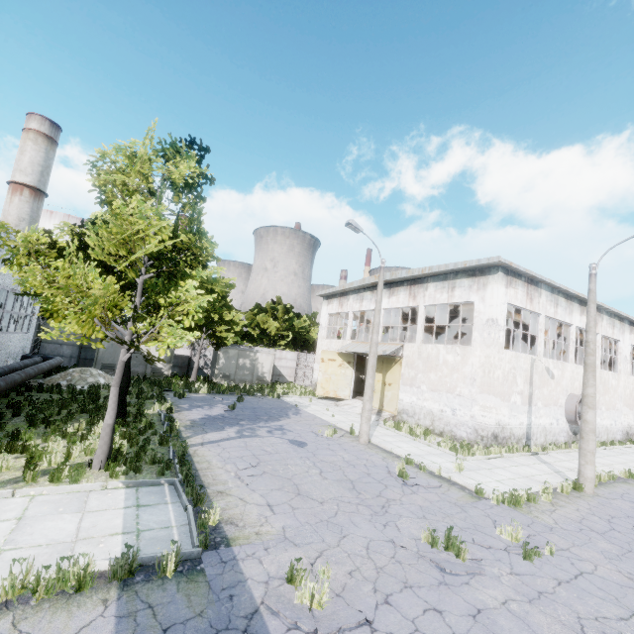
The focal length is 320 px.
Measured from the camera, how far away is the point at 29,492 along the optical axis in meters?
6.89

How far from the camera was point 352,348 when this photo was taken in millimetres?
25484

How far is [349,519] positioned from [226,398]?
15814mm

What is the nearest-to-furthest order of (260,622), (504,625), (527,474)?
(260,622) < (504,625) < (527,474)

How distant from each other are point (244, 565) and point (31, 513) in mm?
4467

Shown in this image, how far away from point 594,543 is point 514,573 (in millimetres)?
3586

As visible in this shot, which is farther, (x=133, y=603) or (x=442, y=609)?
(x=442, y=609)

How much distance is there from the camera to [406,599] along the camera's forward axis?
17.4 ft

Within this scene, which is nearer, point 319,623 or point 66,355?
point 319,623

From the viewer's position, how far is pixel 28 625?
402 cm

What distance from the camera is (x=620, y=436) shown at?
24594mm

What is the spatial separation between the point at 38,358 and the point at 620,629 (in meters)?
27.7

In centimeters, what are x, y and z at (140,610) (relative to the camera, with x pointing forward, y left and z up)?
(444, 248, -411)

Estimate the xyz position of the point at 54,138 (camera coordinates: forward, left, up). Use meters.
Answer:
(62.81, 51.92, 35.43)

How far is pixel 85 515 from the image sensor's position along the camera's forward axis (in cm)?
647

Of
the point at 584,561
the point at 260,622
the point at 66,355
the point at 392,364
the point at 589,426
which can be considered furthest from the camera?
the point at 66,355

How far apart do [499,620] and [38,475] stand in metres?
9.90

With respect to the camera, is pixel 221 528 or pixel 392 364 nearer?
pixel 221 528

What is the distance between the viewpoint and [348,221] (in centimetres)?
1493

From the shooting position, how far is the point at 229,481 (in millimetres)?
8898

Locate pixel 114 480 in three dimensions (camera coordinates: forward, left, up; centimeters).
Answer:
(809, 517, -418)

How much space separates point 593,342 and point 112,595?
53.8ft

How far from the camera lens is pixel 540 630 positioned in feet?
16.5
